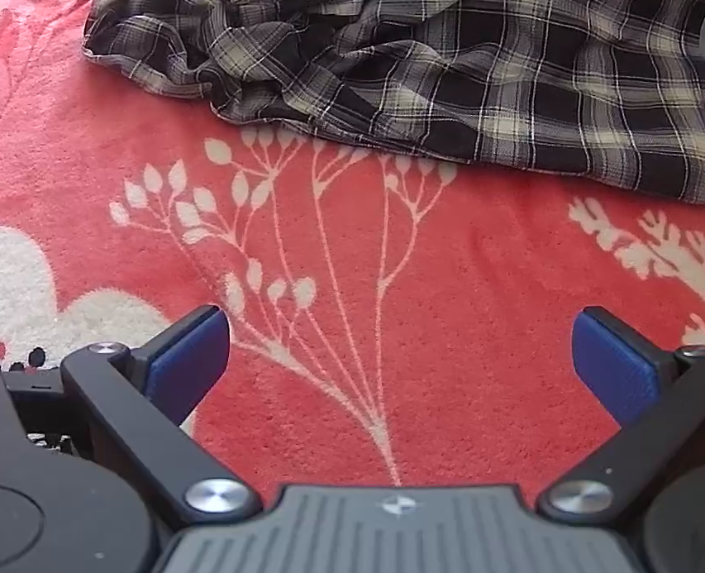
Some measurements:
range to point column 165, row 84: 359 mm
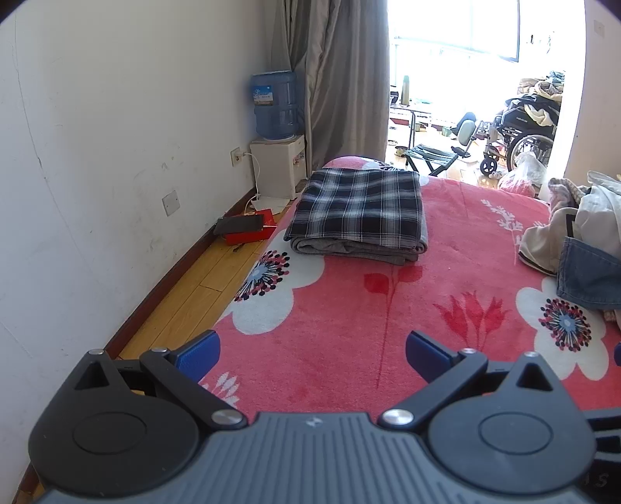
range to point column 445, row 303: 429 mm
